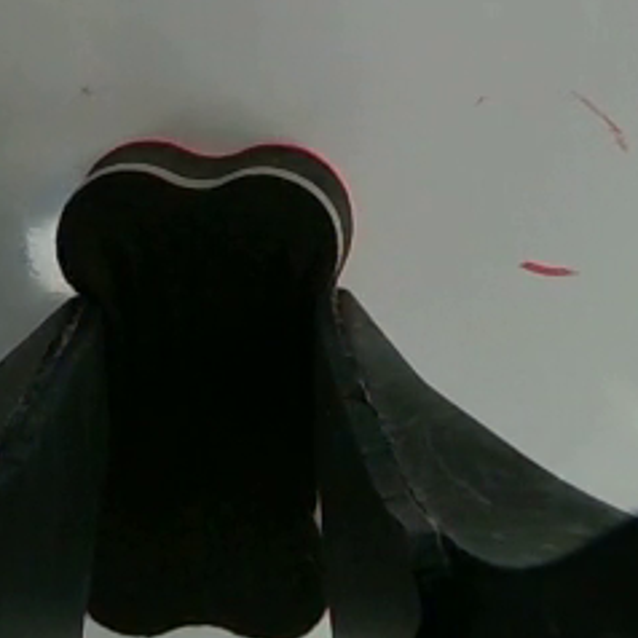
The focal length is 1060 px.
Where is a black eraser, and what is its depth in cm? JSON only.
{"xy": [205, 411], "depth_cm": 14.1}
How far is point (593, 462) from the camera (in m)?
0.163
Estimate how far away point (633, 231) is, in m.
0.152
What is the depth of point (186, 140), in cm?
15.7
